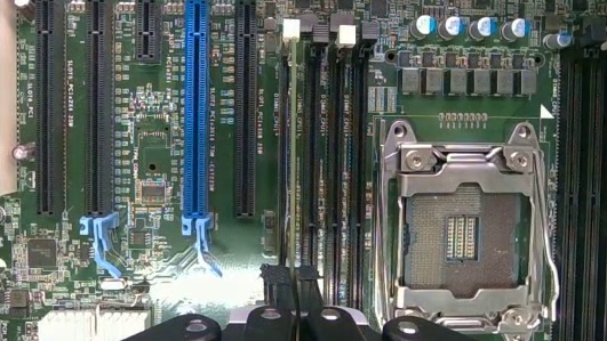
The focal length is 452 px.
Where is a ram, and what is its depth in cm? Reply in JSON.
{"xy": [293, 157], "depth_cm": 19.0}
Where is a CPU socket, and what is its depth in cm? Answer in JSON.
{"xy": [461, 226], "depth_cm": 19.6}
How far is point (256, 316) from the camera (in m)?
0.107
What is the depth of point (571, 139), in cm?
19.8
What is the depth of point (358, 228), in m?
0.195
